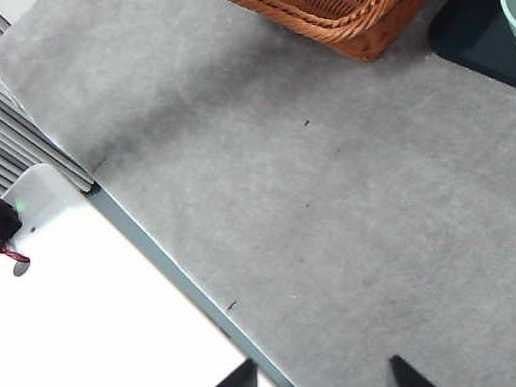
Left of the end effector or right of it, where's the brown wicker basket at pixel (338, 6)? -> Right
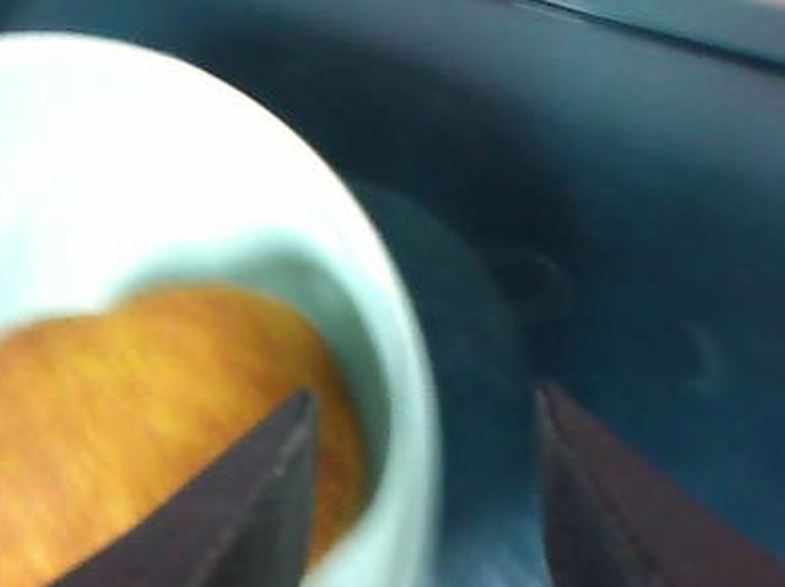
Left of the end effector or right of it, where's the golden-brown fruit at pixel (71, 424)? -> Left
